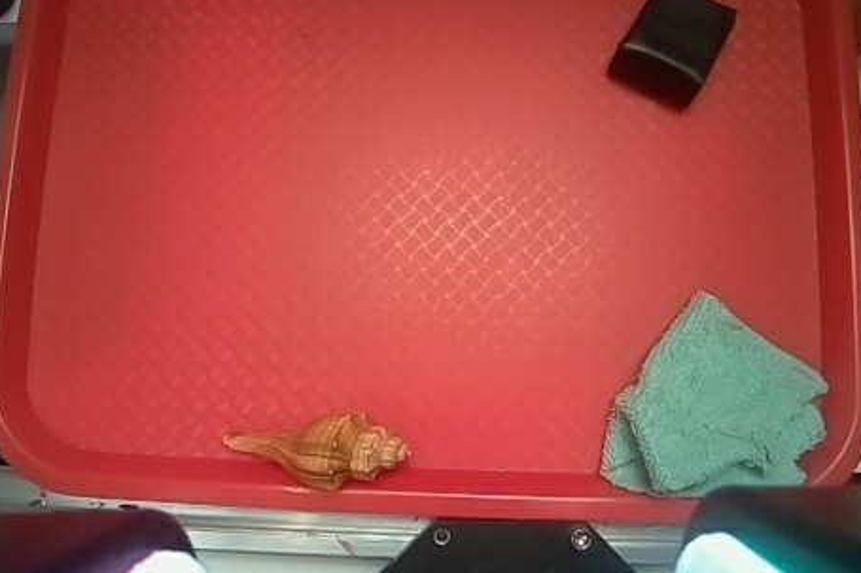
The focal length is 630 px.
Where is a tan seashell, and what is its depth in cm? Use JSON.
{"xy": [326, 451], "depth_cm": 27.0}
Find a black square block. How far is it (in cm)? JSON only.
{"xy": [674, 42], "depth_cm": 29.3}
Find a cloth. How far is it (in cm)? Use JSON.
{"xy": [714, 401], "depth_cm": 27.7}
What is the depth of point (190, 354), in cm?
30.1
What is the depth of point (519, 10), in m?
0.314
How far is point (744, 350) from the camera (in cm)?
28.2
